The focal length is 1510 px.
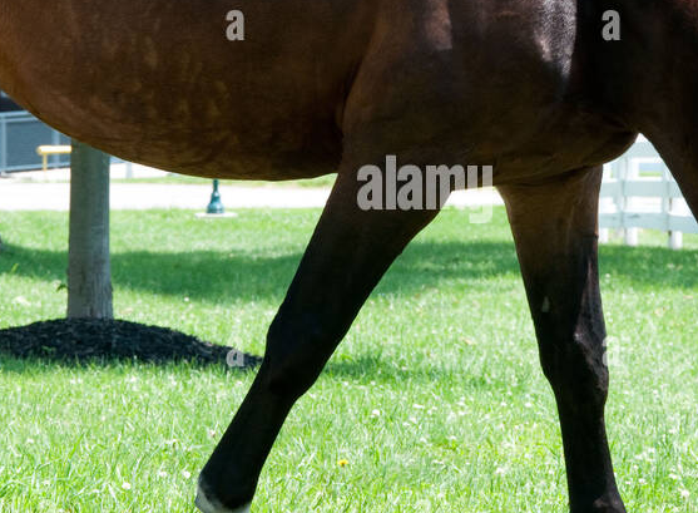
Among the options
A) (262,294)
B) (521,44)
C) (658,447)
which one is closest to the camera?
(521,44)

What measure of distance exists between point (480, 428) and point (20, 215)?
15.6m

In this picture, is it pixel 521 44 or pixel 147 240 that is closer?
pixel 521 44

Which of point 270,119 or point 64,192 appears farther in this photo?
point 64,192

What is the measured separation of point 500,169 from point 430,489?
1692mm

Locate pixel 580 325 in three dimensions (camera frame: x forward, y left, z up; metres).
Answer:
(4.45, -0.69, -0.20)

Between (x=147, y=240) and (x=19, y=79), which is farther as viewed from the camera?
(x=147, y=240)

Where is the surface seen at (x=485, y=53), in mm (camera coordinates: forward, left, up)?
(3836, -349, 519)

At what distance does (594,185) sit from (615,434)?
252cm

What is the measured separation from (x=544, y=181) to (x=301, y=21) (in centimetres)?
86

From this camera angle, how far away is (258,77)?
4011 mm

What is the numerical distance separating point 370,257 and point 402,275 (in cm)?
1126

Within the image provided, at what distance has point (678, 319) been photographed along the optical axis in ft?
37.6

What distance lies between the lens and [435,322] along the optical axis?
1118 cm

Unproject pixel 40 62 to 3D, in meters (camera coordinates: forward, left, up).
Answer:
(4.15, 0.84, 0.53)

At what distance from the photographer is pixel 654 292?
13.5 metres

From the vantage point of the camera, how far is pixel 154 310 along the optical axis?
38.5 ft

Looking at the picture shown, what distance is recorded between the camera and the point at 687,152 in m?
3.98

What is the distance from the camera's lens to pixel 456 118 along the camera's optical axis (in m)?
3.86

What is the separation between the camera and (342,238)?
3943 millimetres

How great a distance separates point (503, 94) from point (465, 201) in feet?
78.1

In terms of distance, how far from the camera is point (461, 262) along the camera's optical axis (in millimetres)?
16599

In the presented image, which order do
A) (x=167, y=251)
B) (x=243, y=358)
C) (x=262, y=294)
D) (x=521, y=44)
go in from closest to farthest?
(x=521, y=44) < (x=243, y=358) < (x=262, y=294) < (x=167, y=251)
